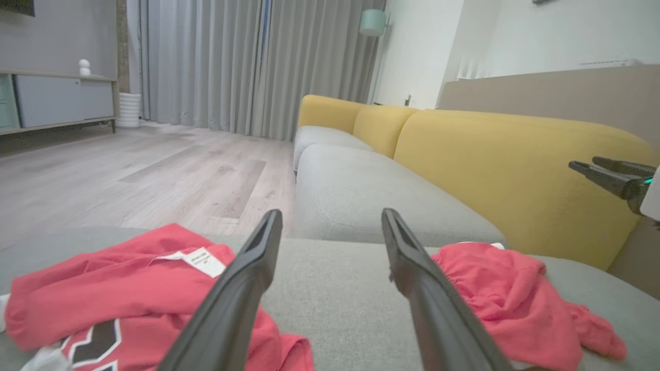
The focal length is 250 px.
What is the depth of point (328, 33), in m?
3.166
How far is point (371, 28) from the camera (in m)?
2.752
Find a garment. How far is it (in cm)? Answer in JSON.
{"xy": [494, 289], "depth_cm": 28.2}
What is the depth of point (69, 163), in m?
1.452
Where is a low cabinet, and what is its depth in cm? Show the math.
Position in the image: (56, 98)
Endpoints: (59, 73), (59, 126)
Apparent size = 126 - 73 = 53 px
Actual size ~ 35.2 cm
Depth = focal length * actual size / apparent size = 250 * 35.2 / 53 = 166.0 cm
